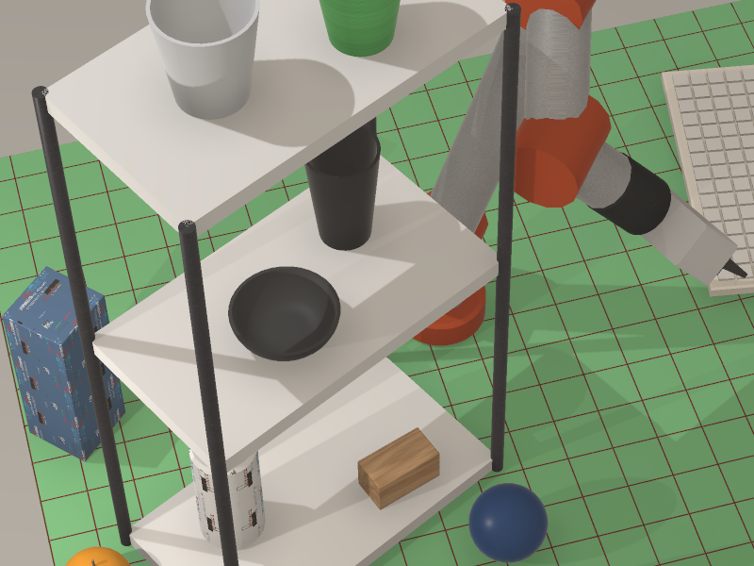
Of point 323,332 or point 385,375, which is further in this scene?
point 385,375

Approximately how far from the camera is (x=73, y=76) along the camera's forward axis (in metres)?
1.760

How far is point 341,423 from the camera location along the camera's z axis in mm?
2299

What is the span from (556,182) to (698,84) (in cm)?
66.1

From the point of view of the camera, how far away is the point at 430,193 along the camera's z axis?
7.604ft

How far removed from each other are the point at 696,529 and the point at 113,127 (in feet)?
2.583

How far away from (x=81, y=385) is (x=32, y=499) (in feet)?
2.843

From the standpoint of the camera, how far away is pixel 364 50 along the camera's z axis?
5.773 feet

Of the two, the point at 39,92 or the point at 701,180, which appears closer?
the point at 39,92

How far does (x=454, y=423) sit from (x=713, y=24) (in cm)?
62.0

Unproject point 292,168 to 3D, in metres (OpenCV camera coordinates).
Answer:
(-0.061, -0.083, 1.718)

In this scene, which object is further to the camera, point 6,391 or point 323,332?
point 6,391

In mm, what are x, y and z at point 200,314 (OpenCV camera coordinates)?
(-129, 23, 1740)

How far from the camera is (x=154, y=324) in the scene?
6.551 ft

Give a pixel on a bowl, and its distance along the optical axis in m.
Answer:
(284,313), 1.996 m

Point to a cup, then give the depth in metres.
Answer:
[345,189], 1.964 metres

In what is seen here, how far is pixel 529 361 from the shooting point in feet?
7.745

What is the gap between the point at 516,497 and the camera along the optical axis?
7.142 ft

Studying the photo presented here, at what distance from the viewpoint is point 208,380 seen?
1805 millimetres
